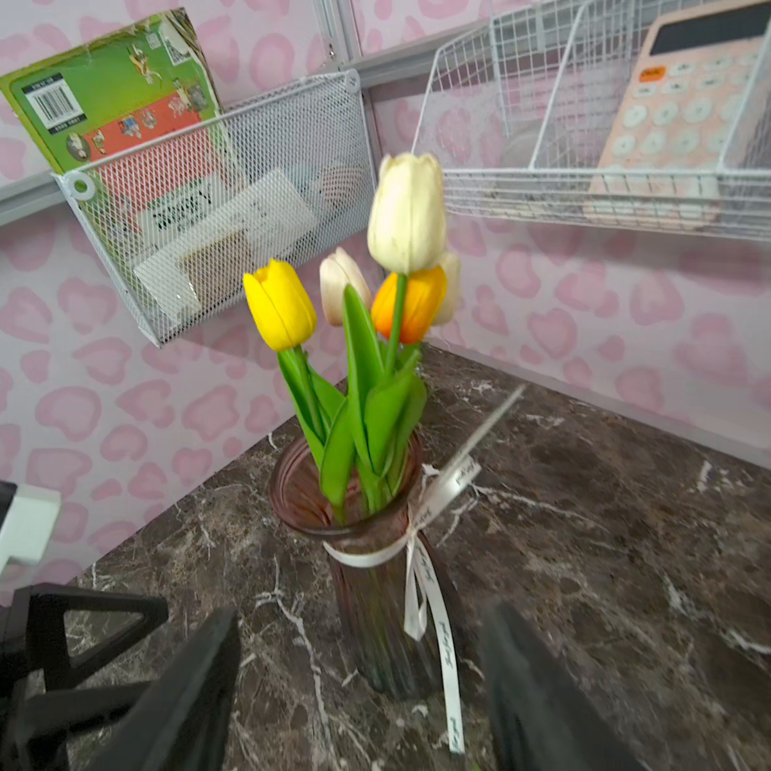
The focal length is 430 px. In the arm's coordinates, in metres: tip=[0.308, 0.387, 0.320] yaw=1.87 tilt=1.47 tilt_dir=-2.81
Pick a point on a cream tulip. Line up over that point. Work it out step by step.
Cream tulip: pixel (405, 215)
Where the gripper would land: below the image
Offset right in the image ≈ 0.033 m
Offset up in the image ≈ 0.131 m
Image right, in the arm's axes = (cos(yaw), sin(yaw)) = (cos(1.87), sin(1.87)) = (-0.295, 0.956)
Image up, in the arm's axes = (-sin(yaw), cos(yaw)) = (-0.956, -0.295)
Move = offset right × image right + offset up × image up = 0.033 × (-0.295, 0.956) + 0.131 × (-0.956, -0.295) = (-0.135, -0.007) m
Target = tip + move = (0.308, 0.387) + (-0.135, -0.007) = (0.173, 0.380) m
Length of the move = √((-0.135)² + (-0.007)²) = 0.135 m
Lined up before the move (within 0.02 m)? 0.135 ≥ 0.02, so no
